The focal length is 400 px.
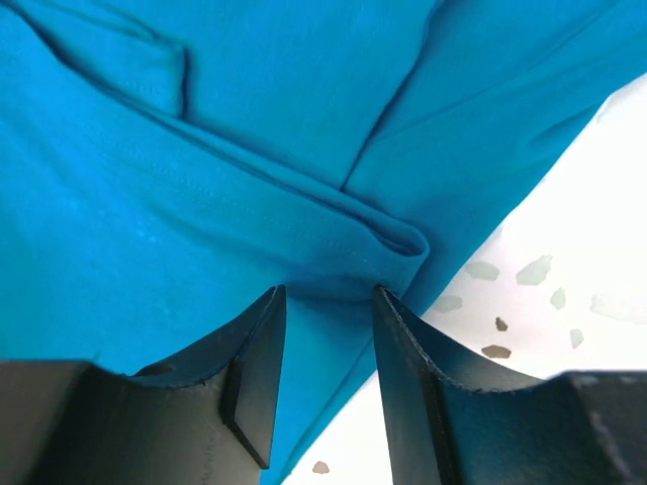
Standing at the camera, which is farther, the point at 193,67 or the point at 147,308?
the point at 147,308

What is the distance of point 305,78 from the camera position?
12.6cm

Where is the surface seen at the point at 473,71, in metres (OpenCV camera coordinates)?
(0.041, -0.052, 0.115)

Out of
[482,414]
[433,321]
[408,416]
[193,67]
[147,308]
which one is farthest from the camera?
[147,308]

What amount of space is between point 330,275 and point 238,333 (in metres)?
0.06

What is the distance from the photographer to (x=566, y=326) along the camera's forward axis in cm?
14.1

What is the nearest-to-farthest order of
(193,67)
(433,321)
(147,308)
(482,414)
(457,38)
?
(482,414) < (457,38) < (193,67) < (433,321) < (147,308)

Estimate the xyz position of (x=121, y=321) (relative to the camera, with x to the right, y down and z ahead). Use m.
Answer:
(-0.103, 0.036, 0.194)

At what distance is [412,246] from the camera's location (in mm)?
139

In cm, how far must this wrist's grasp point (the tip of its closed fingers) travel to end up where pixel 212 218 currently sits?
5.2

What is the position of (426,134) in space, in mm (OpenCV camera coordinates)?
(30, -36, 125)

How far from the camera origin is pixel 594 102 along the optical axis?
11.0 centimetres

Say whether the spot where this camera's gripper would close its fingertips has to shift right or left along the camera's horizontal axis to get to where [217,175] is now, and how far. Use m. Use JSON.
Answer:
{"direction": "left", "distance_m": 0.039}

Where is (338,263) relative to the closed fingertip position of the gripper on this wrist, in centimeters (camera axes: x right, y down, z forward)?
(0.4, -1.3, -0.5)

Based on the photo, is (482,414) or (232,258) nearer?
(482,414)

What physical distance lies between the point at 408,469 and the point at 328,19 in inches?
4.74

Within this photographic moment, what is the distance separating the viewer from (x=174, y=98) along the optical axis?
0.14 m

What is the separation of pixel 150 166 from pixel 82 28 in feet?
0.16

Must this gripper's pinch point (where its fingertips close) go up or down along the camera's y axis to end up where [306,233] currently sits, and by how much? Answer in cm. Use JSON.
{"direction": "up", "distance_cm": 2.3}

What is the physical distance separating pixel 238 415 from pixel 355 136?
0.296ft

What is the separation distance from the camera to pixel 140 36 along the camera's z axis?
0.431ft

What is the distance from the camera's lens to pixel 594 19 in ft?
0.34

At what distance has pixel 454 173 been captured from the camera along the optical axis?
0.13m

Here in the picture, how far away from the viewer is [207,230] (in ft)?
0.51

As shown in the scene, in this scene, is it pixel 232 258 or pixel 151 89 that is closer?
pixel 151 89

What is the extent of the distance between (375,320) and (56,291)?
0.16 m
